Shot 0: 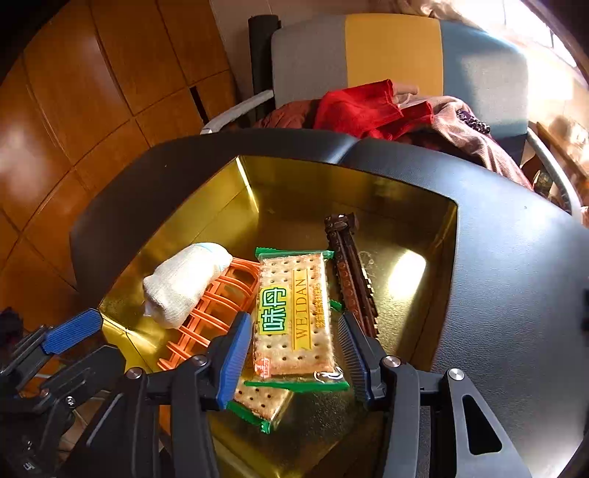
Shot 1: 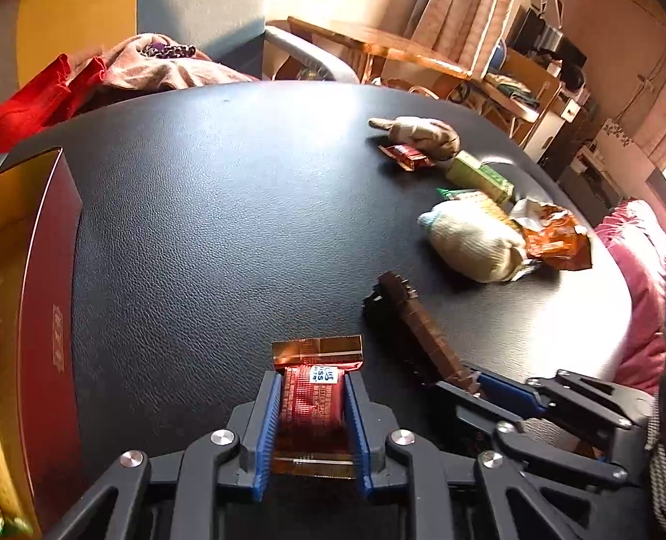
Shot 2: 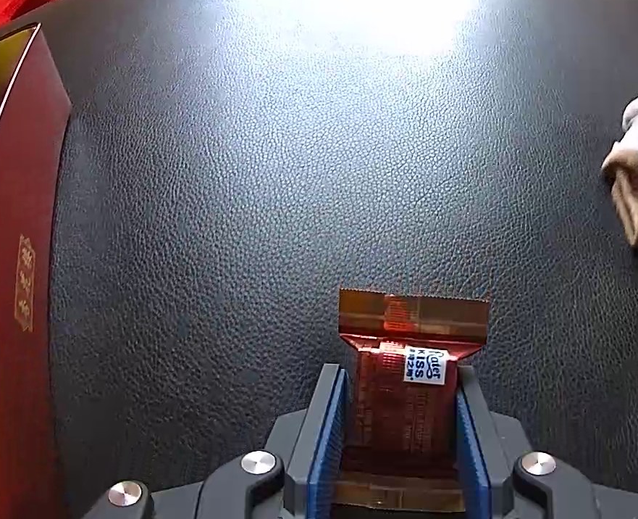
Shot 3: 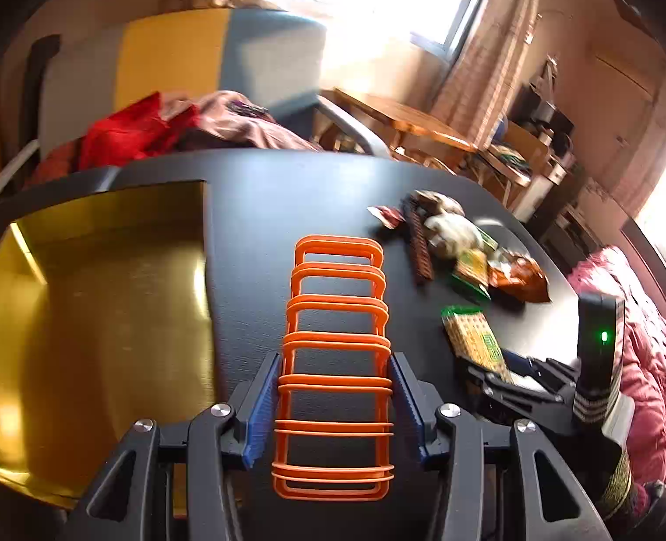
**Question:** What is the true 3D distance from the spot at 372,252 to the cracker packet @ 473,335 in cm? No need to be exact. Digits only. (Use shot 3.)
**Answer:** 17

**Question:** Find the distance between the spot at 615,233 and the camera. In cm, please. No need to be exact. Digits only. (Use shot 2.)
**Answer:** 16

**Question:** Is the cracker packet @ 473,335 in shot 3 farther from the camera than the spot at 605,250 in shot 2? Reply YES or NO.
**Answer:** YES.

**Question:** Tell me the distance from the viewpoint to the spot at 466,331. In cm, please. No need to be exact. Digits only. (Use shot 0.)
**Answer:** 15

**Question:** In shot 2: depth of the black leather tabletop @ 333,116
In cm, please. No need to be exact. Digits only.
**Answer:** 20

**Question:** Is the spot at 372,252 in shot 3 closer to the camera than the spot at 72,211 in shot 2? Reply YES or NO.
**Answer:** YES.

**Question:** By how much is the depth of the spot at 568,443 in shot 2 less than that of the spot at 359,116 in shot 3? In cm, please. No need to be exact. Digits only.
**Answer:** 108

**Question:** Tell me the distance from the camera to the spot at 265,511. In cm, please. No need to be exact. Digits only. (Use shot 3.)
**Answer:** 11

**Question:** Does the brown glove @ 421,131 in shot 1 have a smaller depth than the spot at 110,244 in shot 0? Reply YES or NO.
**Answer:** YES.

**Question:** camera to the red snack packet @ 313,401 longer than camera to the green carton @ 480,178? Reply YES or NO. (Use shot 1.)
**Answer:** NO.

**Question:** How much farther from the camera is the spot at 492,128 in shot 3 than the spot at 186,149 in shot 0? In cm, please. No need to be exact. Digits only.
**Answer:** 70

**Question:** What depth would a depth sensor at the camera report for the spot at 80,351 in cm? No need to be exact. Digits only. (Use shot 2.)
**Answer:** 14

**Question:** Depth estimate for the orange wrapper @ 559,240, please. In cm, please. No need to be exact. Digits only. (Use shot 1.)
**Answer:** 24

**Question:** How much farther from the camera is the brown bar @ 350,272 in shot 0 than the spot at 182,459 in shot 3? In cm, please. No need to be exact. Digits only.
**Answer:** 11

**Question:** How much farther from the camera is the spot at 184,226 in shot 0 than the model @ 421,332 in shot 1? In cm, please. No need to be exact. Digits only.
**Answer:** 10

